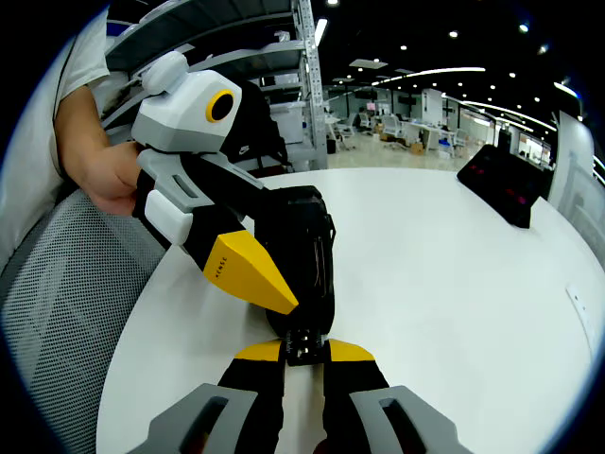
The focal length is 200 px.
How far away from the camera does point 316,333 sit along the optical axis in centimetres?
12.0

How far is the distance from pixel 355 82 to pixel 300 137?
514.4 cm

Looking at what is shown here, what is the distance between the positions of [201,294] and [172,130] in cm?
15.6

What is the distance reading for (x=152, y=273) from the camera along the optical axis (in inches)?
8.31

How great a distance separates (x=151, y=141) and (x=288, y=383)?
0.183 m

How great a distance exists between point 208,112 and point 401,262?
0.219 meters

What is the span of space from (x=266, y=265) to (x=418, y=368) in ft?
0.414

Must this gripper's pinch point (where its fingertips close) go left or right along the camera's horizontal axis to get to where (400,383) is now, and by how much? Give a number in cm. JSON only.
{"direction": "right", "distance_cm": 6.0}

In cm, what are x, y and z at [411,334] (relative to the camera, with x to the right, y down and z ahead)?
(8.2, 7.3, 12.7)

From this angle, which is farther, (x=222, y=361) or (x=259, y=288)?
(x=222, y=361)

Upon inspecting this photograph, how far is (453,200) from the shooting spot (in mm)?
294

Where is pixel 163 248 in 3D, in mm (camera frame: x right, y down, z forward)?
(-223, 13, 255)

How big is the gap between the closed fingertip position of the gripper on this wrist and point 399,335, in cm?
6.9

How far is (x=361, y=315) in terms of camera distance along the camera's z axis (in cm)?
15.0

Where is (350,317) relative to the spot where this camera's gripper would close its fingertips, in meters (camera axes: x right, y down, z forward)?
(0.032, 0.000, 0.025)

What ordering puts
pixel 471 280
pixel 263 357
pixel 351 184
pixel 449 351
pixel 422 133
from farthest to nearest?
pixel 422 133 > pixel 351 184 > pixel 471 280 > pixel 449 351 > pixel 263 357

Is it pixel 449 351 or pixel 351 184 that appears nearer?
pixel 449 351

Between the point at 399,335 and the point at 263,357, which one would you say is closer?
the point at 263,357

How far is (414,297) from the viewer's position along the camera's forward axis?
15.4 cm

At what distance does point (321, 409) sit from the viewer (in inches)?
3.66

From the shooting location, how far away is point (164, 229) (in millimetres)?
86

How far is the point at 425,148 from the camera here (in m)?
3.414

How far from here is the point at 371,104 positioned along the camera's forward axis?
14.409 ft

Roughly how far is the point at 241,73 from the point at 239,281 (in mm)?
1358

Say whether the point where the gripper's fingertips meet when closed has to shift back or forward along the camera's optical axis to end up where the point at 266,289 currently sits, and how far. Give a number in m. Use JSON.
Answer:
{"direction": "back", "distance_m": 0.031}

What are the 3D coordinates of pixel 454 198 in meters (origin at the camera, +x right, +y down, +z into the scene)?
(0.284, -0.080, 0.300)

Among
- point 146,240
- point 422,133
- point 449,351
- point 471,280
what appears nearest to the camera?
point 449,351
